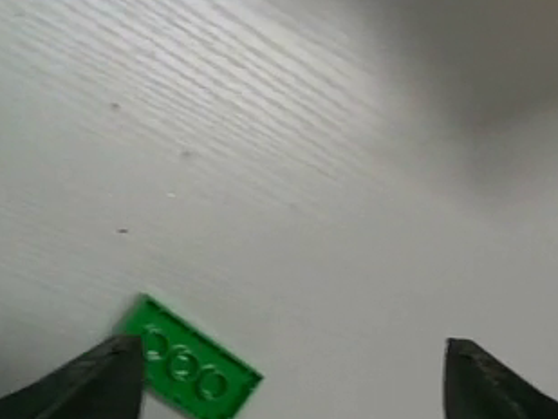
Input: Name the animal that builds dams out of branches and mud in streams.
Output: Beaver
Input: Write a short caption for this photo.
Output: Green toy brick near a gripper
Input: The point at (250,345) is how far from the green brick at (192,362)? [centimeters] Leave out the unit.
Output: 2.9
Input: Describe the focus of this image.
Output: Soft and slightly blurry
Input: So is the point at (250,345) further from the camera than 13 cm, would you say?
Output: Yes
Input: Would you say the point at (6,241) or the point at (418,51) is farther from the camera?
Output: point at (418,51)
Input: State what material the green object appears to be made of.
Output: Plastic
Input: Roughly how far is the point at (349,385) from the point at (251,347) in the actual scene? [centimeters] Leave out the unit.
Output: 5.4
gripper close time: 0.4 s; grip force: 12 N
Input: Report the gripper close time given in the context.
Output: 0.4 s
